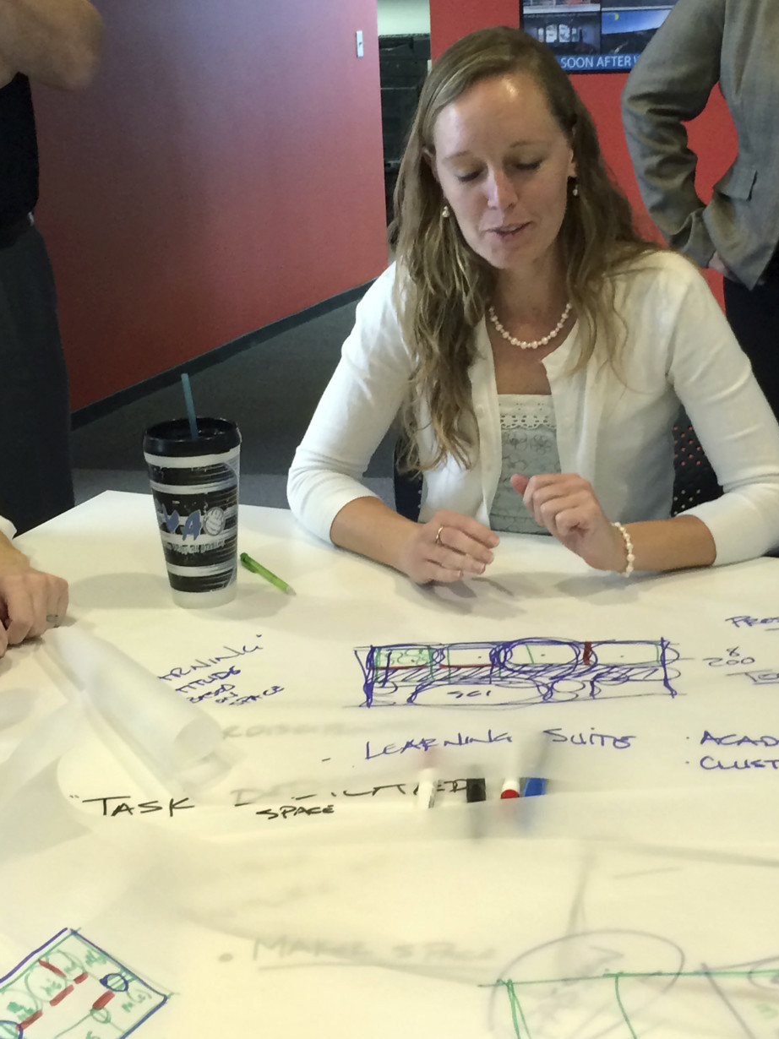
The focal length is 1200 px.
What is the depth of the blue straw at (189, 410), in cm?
103.0
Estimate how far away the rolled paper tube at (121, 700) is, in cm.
90.6
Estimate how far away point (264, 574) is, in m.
1.184
